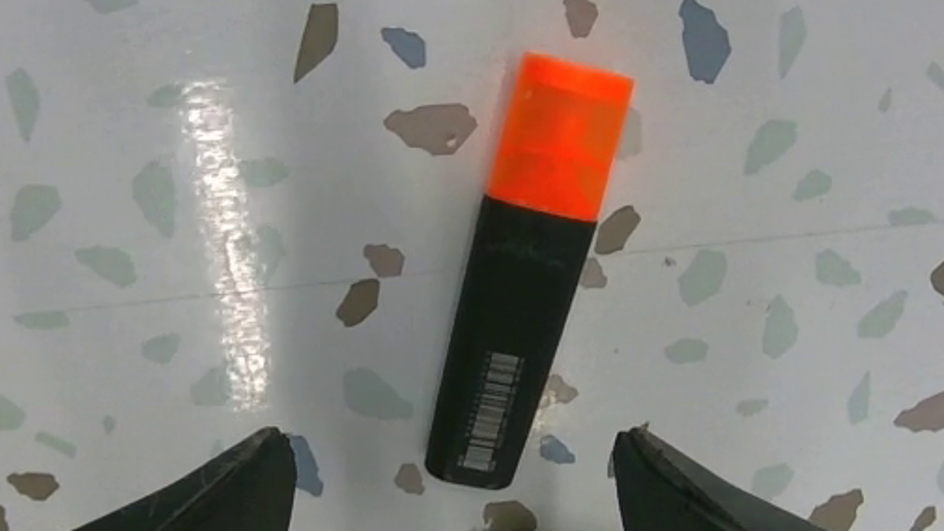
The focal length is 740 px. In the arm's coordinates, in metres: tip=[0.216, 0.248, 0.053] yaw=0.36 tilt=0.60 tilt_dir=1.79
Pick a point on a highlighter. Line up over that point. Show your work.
Highlighter: pixel (541, 206)
Going straight down, the gripper lands at: (438, 388)
Gap right in the picture ≈ 0.022 m
Gap up in the picture ≈ 0.045 m
Picture right, in the arm's axes = (cos(yaw), sin(yaw)) = (cos(0.36), sin(0.36)) = (0.936, 0.352)
Picture up, in the arm's axes = (-sin(yaw), cos(yaw)) = (-0.352, 0.936)
Move = gap right × picture right + gap up × picture up = 0.022 × (0.936, 0.352) + 0.045 × (-0.352, 0.936) = (0.005, 0.050) m
Goal = tip + move = (0.216, 0.248) + (0.005, 0.050) = (0.221, 0.298) m
Length of the move = √(0.005² + 0.050²) = 0.050 m
Lined up already (within 0.02 m)? 0.050 ≥ 0.02, so no
